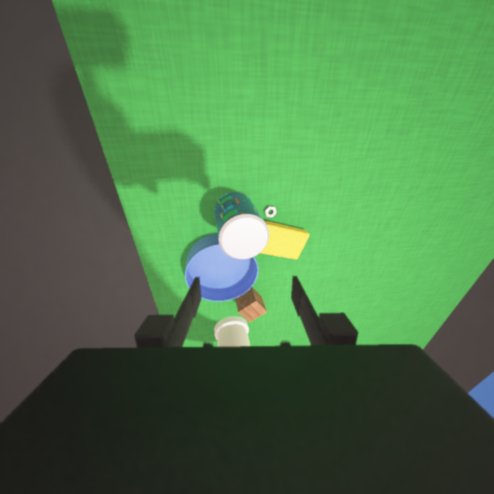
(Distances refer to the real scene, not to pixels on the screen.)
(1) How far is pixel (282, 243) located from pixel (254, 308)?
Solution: 165mm
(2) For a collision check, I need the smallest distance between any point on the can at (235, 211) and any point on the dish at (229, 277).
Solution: 12mm
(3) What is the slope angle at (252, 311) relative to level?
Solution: 0 deg
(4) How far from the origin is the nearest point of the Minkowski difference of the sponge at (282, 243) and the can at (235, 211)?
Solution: 24mm
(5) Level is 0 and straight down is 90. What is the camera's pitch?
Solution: 56 deg
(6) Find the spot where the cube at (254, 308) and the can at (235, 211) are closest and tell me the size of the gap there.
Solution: 161mm
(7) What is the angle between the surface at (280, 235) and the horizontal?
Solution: 0 deg
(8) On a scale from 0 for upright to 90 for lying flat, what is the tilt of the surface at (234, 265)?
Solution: 90 deg
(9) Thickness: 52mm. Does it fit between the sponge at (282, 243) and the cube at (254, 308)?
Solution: yes
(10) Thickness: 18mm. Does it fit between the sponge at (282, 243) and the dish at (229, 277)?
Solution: no
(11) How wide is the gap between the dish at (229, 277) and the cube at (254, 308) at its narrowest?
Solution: 32mm
